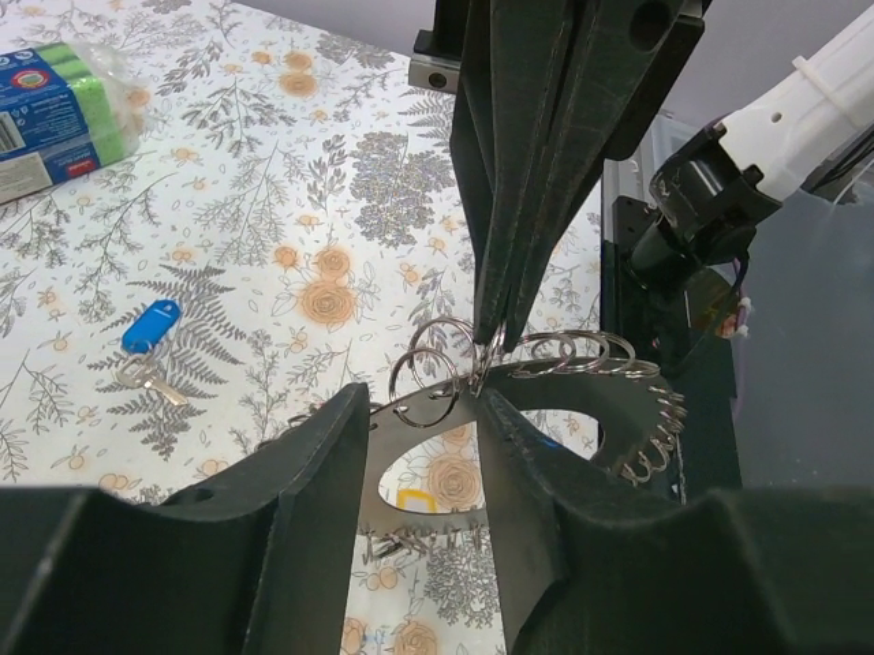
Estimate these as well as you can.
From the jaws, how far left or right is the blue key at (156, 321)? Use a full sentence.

The TCP must translate sideways to align with the blue key at (156, 321), by 19.7 centimeters to the left.

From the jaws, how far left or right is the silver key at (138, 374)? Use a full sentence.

The TCP must translate sideways to align with the silver key at (138, 374), by 19.9 centimeters to the left.

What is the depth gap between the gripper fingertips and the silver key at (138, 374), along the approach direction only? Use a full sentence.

Ignoring sideways offset, the silver key at (138, 374) is ahead of the fingertips along the approach axis by 13.0 centimeters.

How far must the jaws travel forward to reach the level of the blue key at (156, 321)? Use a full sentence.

Only counting the approach direction, the blue key at (156, 321) is forward of the fingertip plane by 17.2 centimeters.

